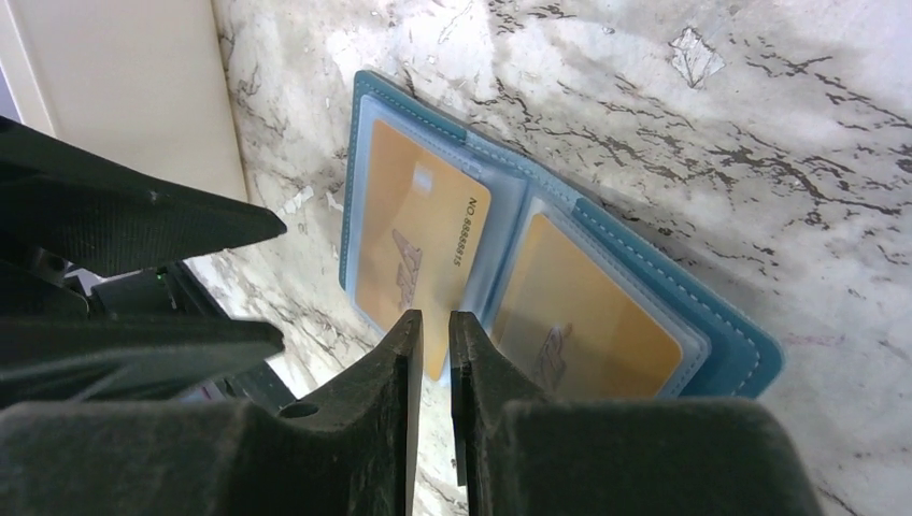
Is the gold credit card at column 428, row 203 positioned less than 0.7 inches from the arm's fingertips?
A) No
B) Yes
A) No
For the next grasp on the blue card holder at column 739, row 370, shift left or shift right?
A) right
B) left
A) right
What's the camera depth reading for the blue card holder at column 739, row 370?
A) 14.0 inches
B) 1.9 inches
C) 7.2 inches
D) 3.7 inches
D) 3.7 inches
